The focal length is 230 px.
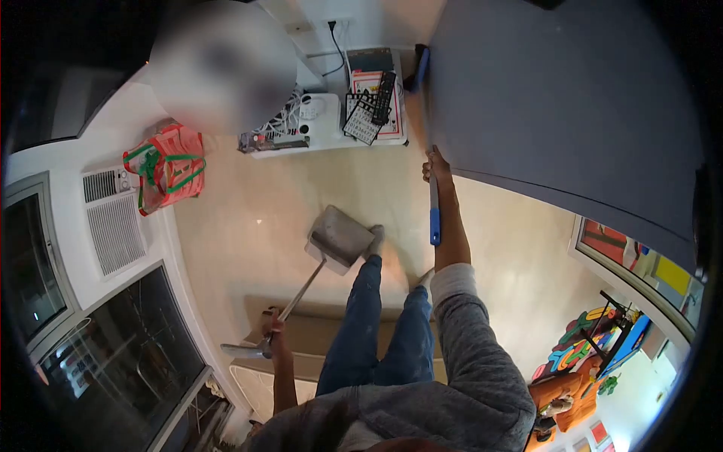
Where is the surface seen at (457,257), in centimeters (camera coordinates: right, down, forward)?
(18.3, 6.4, 39.1)

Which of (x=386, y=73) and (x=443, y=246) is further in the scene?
(x=386, y=73)

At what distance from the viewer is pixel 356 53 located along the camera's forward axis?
2.376 feet

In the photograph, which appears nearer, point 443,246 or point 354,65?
point 443,246

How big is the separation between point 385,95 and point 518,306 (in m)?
1.24

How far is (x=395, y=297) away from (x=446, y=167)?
29.79 inches

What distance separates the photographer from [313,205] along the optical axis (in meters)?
1.06

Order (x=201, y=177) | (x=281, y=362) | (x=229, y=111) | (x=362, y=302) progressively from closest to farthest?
(x=281, y=362)
(x=362, y=302)
(x=229, y=111)
(x=201, y=177)

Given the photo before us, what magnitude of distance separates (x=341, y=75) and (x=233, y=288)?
1257 millimetres

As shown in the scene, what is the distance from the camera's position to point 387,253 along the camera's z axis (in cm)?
106.7

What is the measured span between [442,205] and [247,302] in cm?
128.9

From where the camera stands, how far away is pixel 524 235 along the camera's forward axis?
38.14 inches

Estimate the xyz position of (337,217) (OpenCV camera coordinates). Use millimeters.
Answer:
(-86, -22, 1026)

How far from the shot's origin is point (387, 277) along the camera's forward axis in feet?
3.55

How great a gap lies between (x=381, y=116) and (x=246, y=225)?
0.84 m

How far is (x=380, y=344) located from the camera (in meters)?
0.62

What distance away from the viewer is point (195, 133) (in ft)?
2.98

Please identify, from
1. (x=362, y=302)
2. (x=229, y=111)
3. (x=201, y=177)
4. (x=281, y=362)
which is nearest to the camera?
(x=281, y=362)

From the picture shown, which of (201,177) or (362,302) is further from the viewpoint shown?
(201,177)

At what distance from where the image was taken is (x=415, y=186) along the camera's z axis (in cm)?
97.0

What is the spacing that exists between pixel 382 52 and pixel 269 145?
1.889 feet

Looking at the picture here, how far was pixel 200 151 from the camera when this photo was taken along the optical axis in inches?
37.46

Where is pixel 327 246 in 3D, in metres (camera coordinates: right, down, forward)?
(-0.126, 0.103, 0.966)
